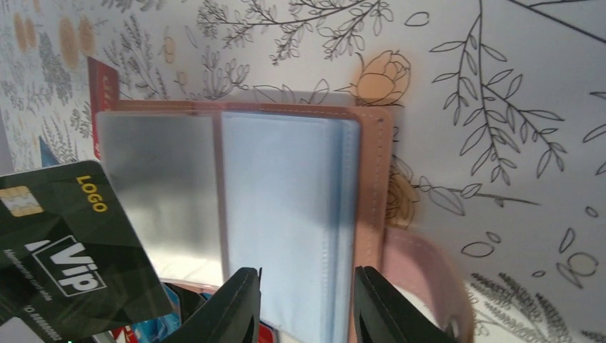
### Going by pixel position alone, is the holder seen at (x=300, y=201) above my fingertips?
yes

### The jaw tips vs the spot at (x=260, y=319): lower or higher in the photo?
higher

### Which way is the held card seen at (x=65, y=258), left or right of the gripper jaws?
left

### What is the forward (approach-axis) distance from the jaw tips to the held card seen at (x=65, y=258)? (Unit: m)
about 0.015 m

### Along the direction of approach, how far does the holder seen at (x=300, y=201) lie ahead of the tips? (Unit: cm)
about 3.1 cm

